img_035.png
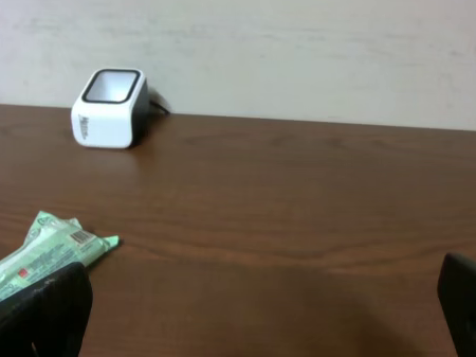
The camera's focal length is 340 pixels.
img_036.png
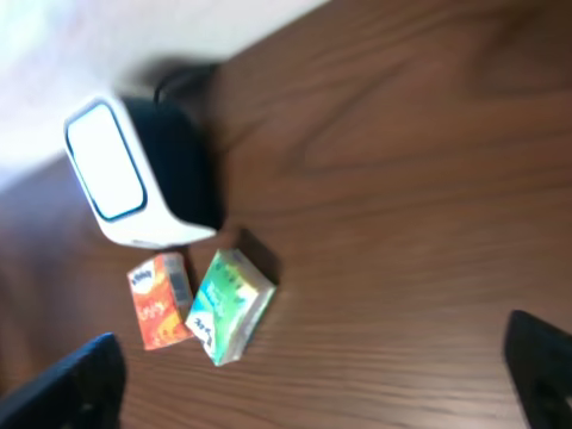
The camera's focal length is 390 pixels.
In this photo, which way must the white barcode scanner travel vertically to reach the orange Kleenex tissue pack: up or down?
Down
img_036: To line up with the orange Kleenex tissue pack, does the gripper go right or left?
Left
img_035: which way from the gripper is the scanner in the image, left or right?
Left
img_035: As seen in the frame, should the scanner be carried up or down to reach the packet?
Down
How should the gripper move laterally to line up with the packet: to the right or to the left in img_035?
Left
